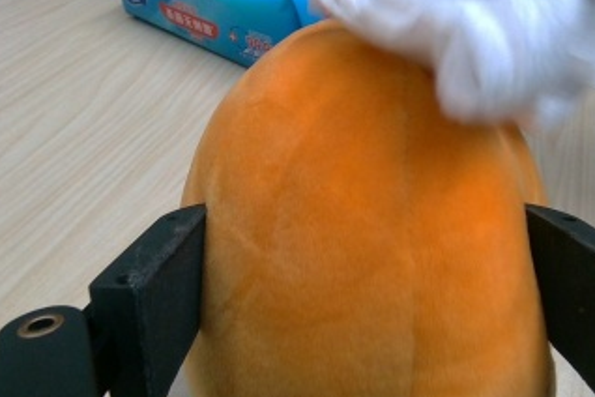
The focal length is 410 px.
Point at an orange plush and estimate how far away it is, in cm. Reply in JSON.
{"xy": [373, 326], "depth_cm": 6.9}
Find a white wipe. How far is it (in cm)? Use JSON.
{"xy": [524, 40], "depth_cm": 7.7}
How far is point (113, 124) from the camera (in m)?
0.253
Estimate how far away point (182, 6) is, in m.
0.286
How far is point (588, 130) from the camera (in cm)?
25.9
